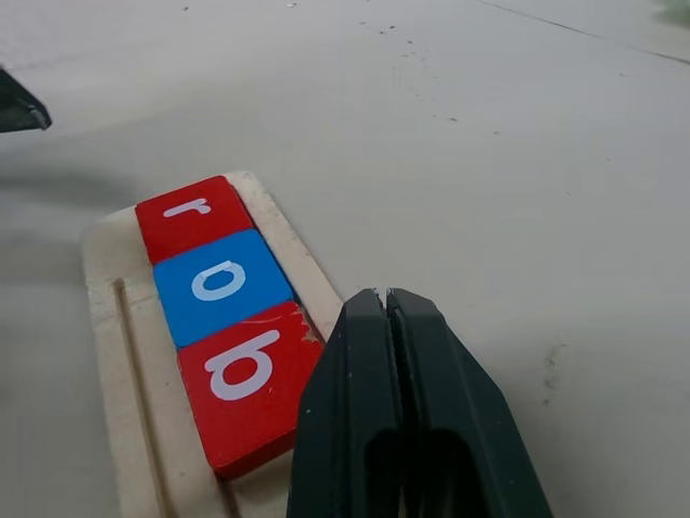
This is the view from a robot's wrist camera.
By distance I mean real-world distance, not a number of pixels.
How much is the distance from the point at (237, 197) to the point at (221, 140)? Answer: My estimate is 50 mm.
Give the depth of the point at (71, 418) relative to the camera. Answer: That's 101 mm.
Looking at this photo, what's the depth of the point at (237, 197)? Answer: Somewhere near 141 mm.
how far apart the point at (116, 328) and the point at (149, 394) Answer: 24 mm
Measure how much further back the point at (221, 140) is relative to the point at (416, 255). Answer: It's 51 mm deeper.
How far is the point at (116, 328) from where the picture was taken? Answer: Its depth is about 113 mm.
